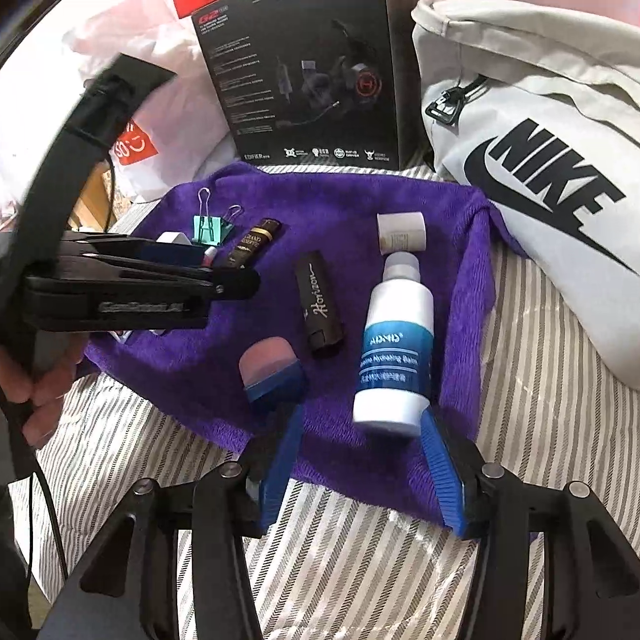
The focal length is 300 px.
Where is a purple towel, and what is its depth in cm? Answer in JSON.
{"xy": [186, 372], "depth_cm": 18.5}
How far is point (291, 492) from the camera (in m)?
0.145
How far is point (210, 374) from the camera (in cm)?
18.2
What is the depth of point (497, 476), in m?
0.071
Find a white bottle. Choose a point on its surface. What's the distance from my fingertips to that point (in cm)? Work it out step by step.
Where the fingertips would meet: at (363, 418), depth: about 12.9 cm
White bottle: at (394, 387), depth: about 12.8 cm
Ahead = object depth - fingertip depth = 12.8 - 12.9 = -0.1 cm
Right of the fingertips: about 1.3 cm
Down from the fingertips: about -1.4 cm
Total distance = sqrt(ahead^2 + right^2 + down^2) = sqrt((-0.1)^2 + 1.3^2 + (-1.4)^2) = 1.9 cm
